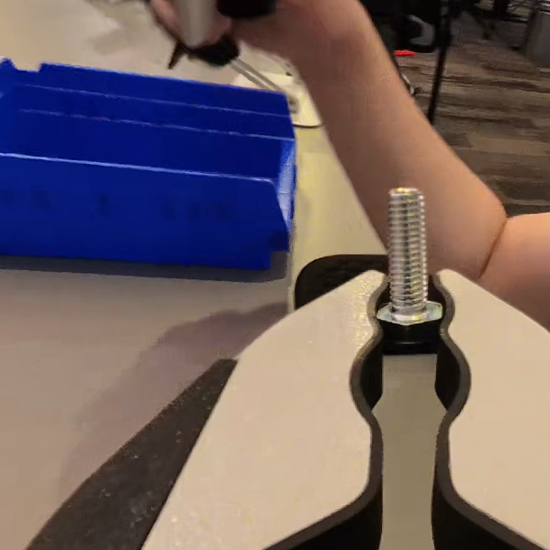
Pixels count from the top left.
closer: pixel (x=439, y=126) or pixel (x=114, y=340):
Pixel (x=114, y=340).
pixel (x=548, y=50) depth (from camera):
3.747 m.
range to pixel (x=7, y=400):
0.413 m.
